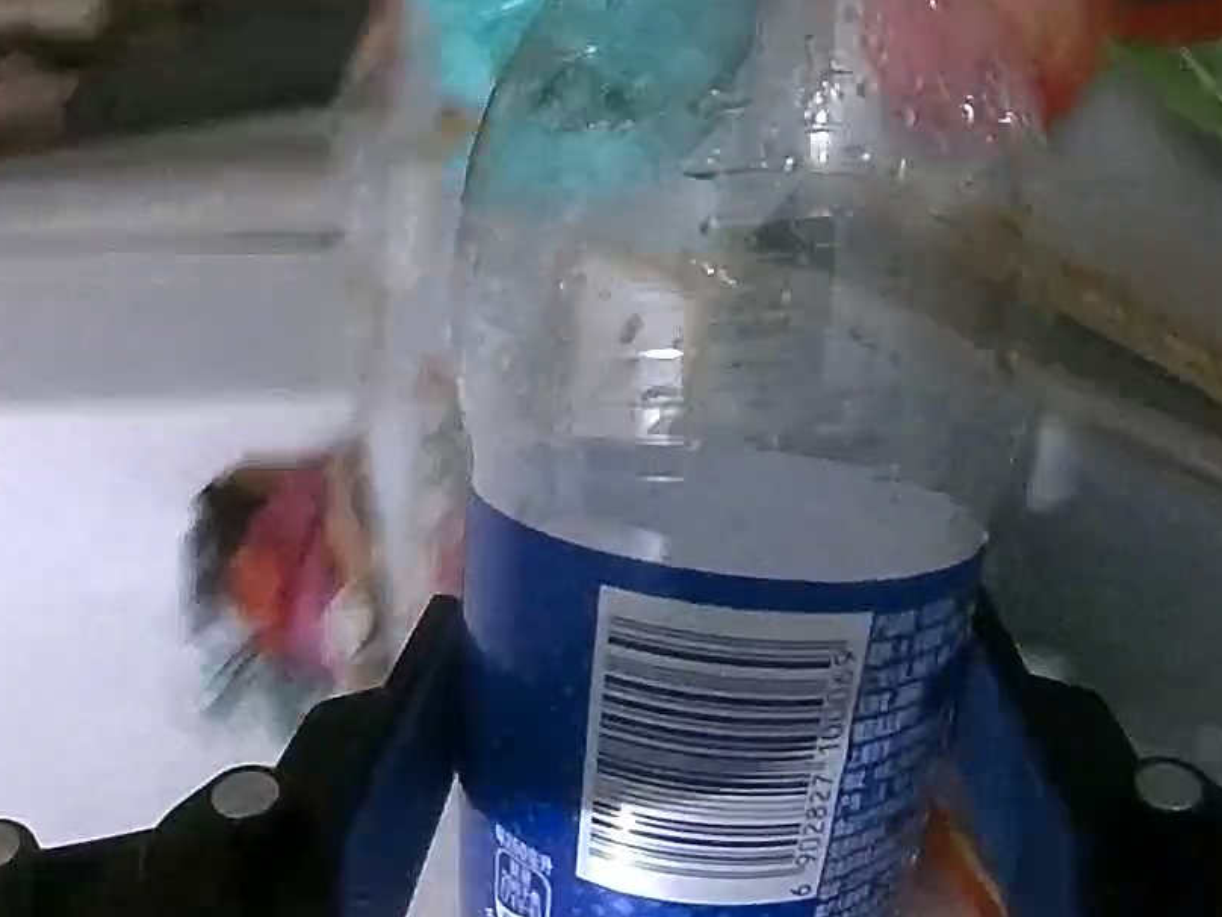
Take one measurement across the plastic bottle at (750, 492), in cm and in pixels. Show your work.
True span: about 5.8 cm
Edge pixels: (473, 485), (995, 499)
Apparent span = sqrt((995 - 473)^2 + (499 - 485)^2) = 522 px
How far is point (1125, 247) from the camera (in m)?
0.105
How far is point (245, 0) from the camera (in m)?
2.112
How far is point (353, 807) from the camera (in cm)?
7.5
